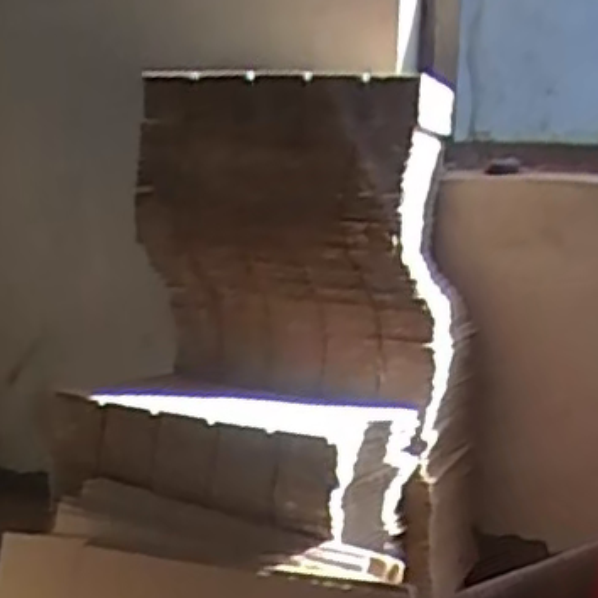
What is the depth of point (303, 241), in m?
0.94
